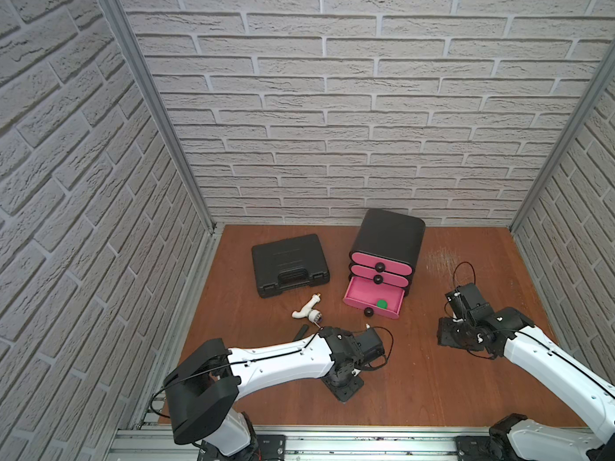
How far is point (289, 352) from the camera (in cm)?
51.9
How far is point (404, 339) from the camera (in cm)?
94.0
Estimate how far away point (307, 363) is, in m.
0.525
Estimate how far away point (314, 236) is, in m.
1.124
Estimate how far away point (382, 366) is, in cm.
69.3
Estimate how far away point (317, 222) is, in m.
1.266
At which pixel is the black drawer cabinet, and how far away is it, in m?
(396, 236), 0.993 m
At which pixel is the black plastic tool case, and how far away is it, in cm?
(294, 262), 104.9 cm
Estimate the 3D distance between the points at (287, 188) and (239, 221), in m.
0.268
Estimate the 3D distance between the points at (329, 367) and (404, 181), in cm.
75.9
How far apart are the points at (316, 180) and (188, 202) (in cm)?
45.6
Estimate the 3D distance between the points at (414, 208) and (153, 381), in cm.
101.6
